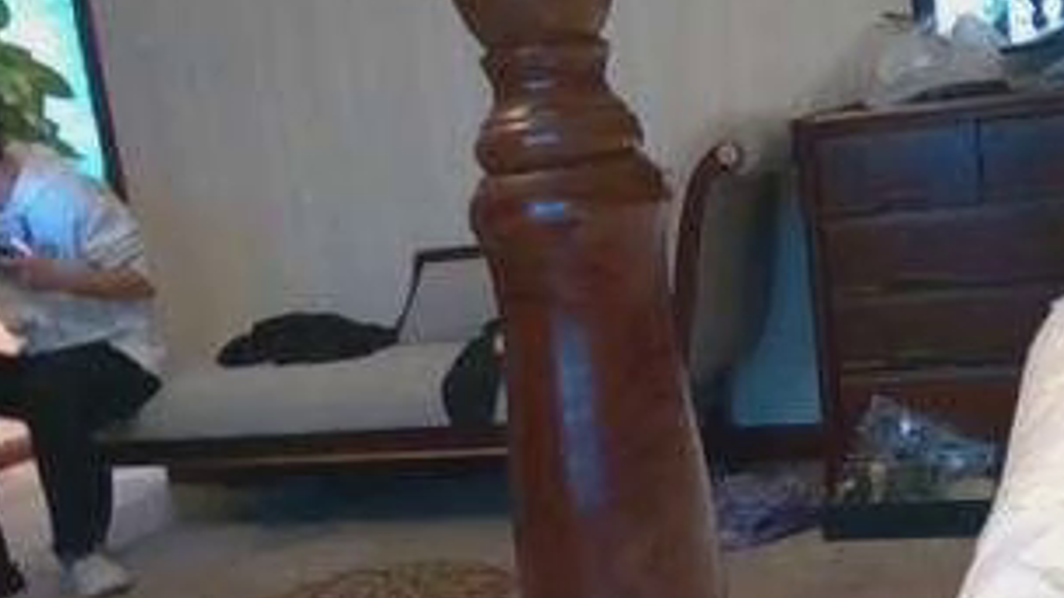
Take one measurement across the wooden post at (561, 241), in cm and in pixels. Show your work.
Actual size ~ 8.3 cm
Opposite edges: (483, 253), (666, 226)
Apparent size = sqrt((666 - 483)**2 + (253 - 226)**2) = 185 px
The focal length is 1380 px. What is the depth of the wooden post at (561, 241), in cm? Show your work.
Distance from the camera = focal length * actual size / apparent size = 1380 * 8.3 / 185 = 61.9 cm
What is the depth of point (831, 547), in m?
2.92
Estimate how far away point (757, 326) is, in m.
3.55
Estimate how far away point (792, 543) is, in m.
2.98
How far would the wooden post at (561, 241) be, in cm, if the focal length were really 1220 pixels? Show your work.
Distance from the camera = focal length * actual size / apparent size = 1220 * 8.3 / 185 = 54.7 cm
